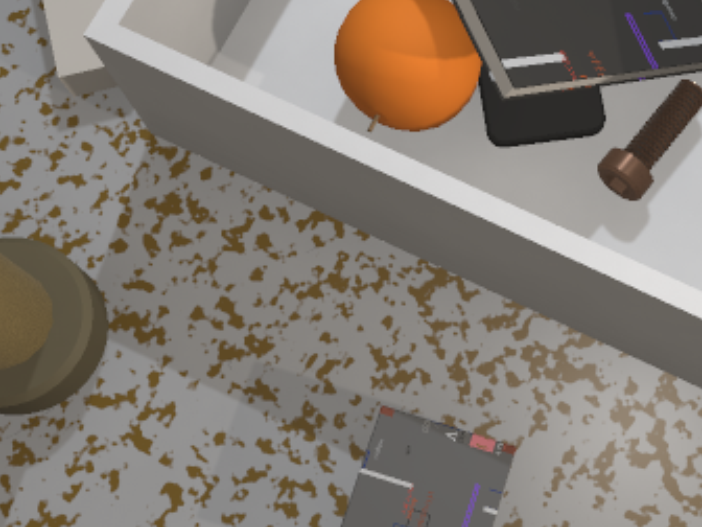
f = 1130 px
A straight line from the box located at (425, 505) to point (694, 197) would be 236 mm long.
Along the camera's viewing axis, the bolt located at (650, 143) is 620 mm out.
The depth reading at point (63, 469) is 628 mm.
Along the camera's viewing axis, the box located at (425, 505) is 575 mm out.
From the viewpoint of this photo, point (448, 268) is 633 mm away.
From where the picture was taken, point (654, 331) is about 550 mm away.
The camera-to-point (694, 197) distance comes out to 634 mm.
